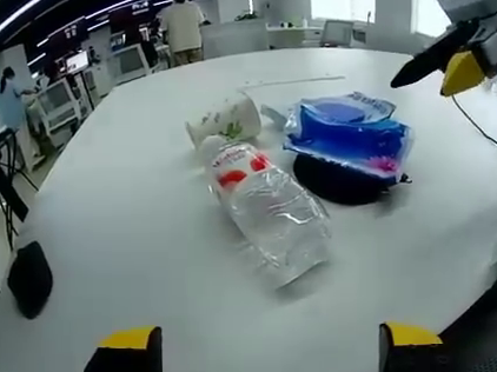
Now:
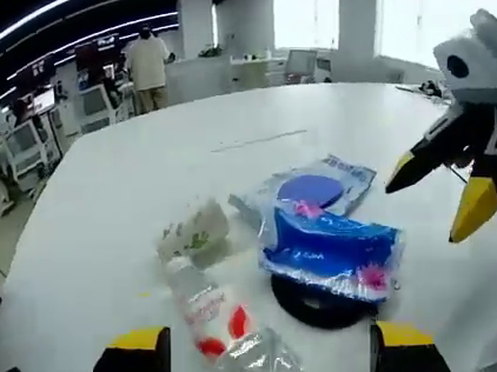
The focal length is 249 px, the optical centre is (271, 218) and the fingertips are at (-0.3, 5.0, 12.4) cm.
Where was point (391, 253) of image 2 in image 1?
[401, 146]
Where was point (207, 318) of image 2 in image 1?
[233, 159]
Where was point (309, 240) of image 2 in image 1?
[329, 133]
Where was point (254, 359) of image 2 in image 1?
[274, 201]
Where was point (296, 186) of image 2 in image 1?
[322, 107]
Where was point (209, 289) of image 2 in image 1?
[238, 145]
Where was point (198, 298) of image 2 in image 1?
[226, 149]
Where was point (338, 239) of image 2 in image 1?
[355, 131]
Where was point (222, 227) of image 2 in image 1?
[254, 126]
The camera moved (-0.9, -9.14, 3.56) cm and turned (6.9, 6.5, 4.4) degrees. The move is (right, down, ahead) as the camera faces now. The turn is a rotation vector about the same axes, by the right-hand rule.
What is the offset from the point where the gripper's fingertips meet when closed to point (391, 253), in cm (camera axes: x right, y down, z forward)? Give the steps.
Match in image 1: (401, 146)
Lens distortion: too large to triangulate
Estimated depth ≈ 21.8 cm
Right of the camera ≈ 11.6 cm
Down from the camera ≈ 3.4 cm
From the fingertips = (right, down, depth) - fingertips = (11.6, 3.4, 21.8) - (-0.3, 5.0, 12.4) = (11.9, -1.6, 9.4) cm
Is that point where the fingertips would close? no
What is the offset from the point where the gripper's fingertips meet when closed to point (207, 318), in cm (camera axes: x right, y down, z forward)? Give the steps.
Match in image 1: (233, 159)
Lens distortion: too large to triangulate
Estimated depth ≈ 16.6 cm
Right of the camera ≈ -4.6 cm
Down from the camera ≈ 7.3 cm
From the fingertips = (right, down, depth) - fingertips = (-4.6, 7.3, 16.6) - (-0.3, 5.0, 12.4) = (-4.3, 2.3, 4.2) cm
Is that point where the fingertips would close? no
